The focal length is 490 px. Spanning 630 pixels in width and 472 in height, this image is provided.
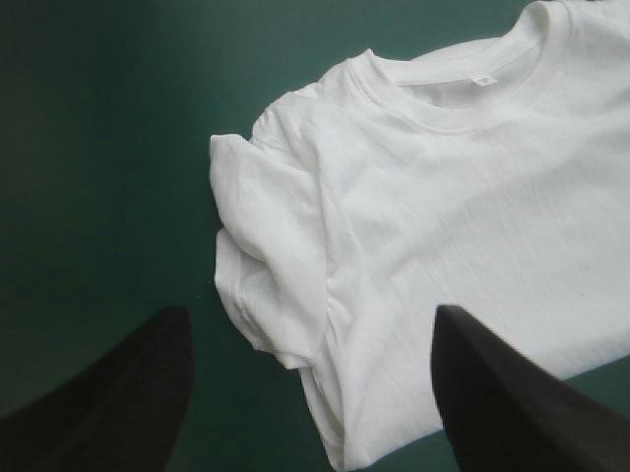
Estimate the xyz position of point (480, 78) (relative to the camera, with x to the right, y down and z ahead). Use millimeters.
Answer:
(143, -113, 413)

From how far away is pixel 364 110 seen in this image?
39.8cm

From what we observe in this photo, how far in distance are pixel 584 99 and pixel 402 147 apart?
0.531ft

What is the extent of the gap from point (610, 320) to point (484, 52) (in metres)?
0.236

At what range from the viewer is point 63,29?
0.415 metres

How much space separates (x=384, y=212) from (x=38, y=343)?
273 mm

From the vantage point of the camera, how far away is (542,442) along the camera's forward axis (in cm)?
6.8

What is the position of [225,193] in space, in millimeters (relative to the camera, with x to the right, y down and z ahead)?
(-64, -14, 362)

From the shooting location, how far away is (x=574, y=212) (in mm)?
390

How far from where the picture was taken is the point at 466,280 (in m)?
0.375

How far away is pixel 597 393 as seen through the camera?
1.177ft

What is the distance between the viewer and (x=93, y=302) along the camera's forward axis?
0.364 m

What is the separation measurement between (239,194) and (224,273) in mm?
61

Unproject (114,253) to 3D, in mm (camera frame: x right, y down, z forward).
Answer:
(-150, 32, 373)

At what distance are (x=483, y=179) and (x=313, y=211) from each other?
145mm

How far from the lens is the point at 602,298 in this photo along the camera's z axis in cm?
37.5

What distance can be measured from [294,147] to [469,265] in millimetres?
163

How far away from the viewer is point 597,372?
36.3cm
